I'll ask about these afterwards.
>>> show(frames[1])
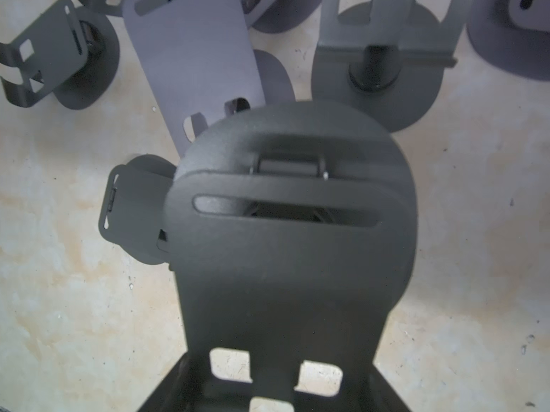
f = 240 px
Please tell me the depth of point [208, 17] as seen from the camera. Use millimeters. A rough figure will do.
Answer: 115 mm or so.
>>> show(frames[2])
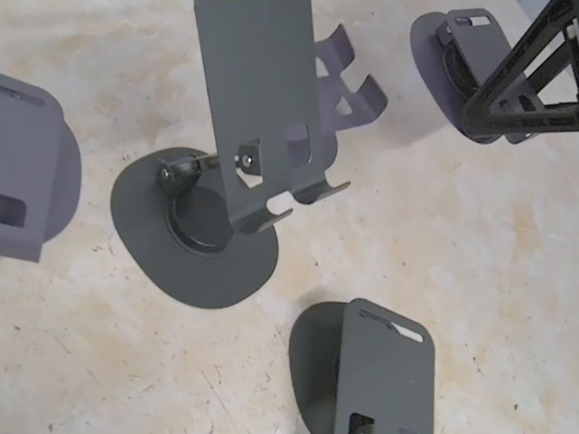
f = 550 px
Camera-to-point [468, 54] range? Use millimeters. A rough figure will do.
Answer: It's about 334 mm away.
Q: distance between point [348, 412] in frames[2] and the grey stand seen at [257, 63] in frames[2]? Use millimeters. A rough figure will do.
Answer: I'd say 137 mm.
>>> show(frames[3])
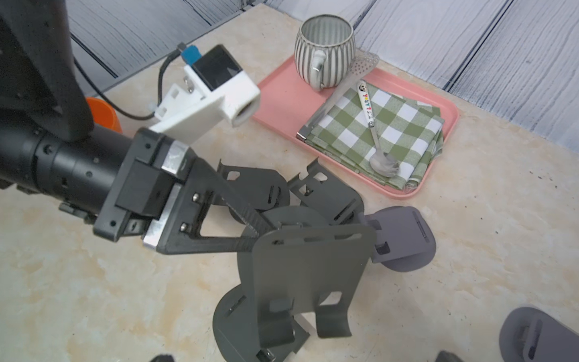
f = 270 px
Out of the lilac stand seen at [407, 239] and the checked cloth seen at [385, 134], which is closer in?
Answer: Going with the lilac stand.
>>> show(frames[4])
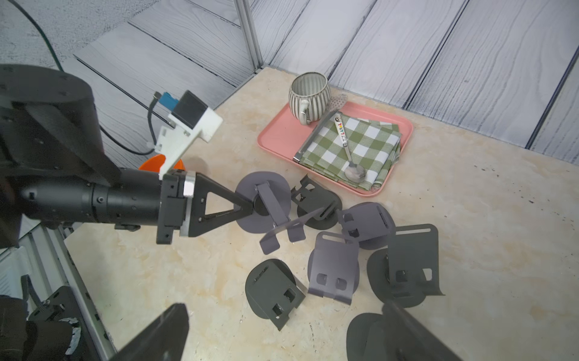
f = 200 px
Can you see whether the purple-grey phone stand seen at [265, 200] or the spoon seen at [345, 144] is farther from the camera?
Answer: The spoon is farther.
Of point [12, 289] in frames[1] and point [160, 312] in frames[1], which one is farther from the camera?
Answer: Probably point [12, 289] in frames[1].
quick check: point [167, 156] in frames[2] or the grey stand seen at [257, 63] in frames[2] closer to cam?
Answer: The grey stand seen at [257, 63] in frames[2] is in front.
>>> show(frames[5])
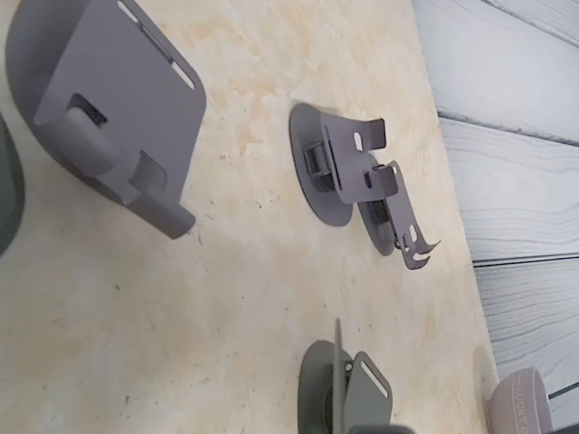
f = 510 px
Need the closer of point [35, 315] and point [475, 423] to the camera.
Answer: Point [35, 315] is closer.
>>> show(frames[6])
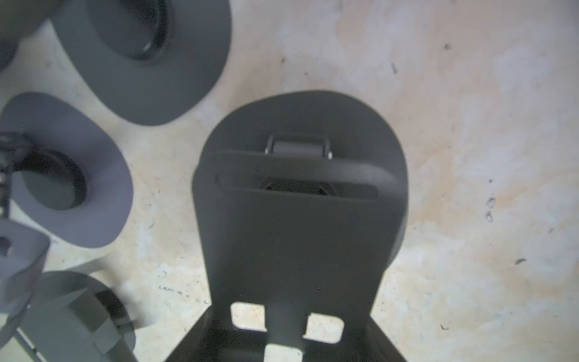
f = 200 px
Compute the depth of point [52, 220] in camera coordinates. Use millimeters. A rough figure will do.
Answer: I'd estimate 131 mm.
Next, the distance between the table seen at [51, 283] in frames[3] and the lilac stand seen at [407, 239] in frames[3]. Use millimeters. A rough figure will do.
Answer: The distance is about 403 mm.
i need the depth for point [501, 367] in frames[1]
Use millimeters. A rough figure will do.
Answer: Point [501, 367] in frames[1] sits about 137 mm away.
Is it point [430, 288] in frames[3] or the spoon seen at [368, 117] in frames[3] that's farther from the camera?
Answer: The spoon seen at [368, 117] in frames[3] is the farther one.
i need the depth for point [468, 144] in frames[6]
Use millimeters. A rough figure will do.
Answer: About 90 mm.
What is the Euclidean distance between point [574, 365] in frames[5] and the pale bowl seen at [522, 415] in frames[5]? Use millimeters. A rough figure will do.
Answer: Roughly 187 mm in a straight line.
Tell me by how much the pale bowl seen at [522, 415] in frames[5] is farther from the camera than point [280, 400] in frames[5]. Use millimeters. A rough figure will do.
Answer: It's 287 mm farther away.
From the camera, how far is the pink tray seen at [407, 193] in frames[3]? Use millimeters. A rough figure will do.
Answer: Its depth is about 346 mm.
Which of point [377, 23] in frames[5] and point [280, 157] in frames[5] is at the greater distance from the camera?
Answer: That would be point [377, 23] in frames[5].
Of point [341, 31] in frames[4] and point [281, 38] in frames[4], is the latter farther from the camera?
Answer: Yes.
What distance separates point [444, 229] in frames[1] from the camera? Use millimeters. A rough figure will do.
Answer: Around 147 mm.
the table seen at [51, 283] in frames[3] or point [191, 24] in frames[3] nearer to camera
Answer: the table seen at [51, 283] in frames[3]
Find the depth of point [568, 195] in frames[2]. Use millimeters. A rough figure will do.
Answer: Estimated at 496 mm.
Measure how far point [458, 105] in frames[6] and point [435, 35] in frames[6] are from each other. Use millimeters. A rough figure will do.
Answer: approx 28 mm
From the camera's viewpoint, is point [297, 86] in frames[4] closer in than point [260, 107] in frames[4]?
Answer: Yes.
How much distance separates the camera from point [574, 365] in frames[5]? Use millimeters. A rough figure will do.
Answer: 672 mm, roughly.
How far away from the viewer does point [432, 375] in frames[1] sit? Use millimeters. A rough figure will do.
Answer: Depth: 145 mm.
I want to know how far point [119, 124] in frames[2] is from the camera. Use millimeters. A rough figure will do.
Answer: I'd estimate 276 mm.
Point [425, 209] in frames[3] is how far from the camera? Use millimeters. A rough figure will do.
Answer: 343 mm, roughly.
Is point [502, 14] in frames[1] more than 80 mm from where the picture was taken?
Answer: Yes.
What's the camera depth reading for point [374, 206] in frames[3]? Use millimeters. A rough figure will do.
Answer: I'd say 349 mm.
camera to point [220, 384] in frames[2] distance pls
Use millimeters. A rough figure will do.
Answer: It's roughly 230 mm from the lens.
